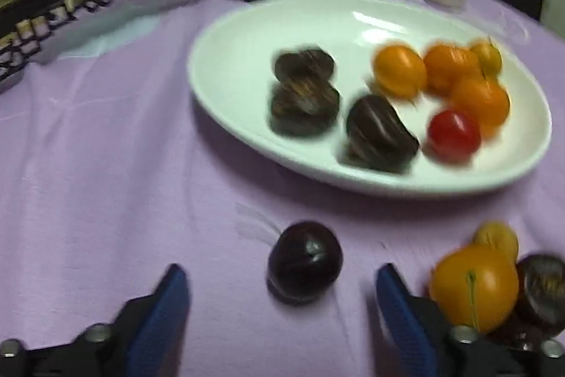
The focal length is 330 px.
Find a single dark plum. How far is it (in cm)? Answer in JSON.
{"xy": [305, 261], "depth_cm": 11.4}
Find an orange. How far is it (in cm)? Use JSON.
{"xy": [474, 289], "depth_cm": 10.0}
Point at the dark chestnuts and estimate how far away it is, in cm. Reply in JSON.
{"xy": [304, 84], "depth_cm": 18.1}
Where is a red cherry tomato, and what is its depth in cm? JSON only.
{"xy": [453, 136], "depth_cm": 15.6}
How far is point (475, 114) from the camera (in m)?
0.170
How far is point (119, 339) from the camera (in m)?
0.071
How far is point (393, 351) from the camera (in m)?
0.114
